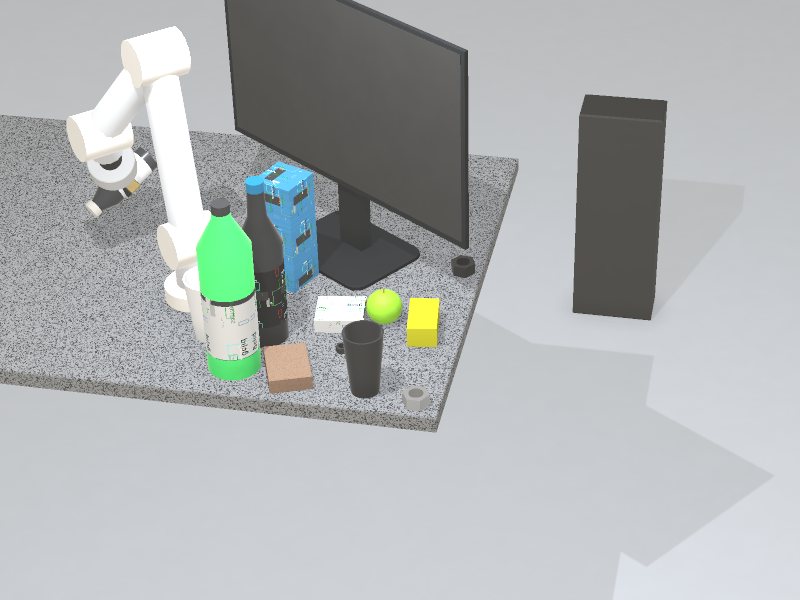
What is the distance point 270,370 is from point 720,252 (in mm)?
2230

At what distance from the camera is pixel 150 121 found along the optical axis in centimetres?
308.7

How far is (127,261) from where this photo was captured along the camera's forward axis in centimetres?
336.0

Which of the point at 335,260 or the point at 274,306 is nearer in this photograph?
the point at 274,306

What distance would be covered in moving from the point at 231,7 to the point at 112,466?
4.556 ft

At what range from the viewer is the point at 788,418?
4.393 m

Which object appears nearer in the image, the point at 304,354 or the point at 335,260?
the point at 304,354

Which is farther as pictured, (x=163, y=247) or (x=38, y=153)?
(x=38, y=153)

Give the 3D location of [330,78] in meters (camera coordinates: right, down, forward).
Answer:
(-0.118, -0.375, 3.186)

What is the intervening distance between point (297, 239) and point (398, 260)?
206 millimetres

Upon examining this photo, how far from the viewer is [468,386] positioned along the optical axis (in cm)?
452.5

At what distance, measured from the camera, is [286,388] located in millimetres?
3026

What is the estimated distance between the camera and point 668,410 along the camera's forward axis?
14.531 feet

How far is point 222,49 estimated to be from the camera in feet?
19.796

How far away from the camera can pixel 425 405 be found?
298.5 cm

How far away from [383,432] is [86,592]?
81.3 centimetres

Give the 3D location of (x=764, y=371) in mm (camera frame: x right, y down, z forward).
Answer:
(881, 173, 4546)

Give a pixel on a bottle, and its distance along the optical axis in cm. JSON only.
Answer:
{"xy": [266, 266], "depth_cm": 304.3}
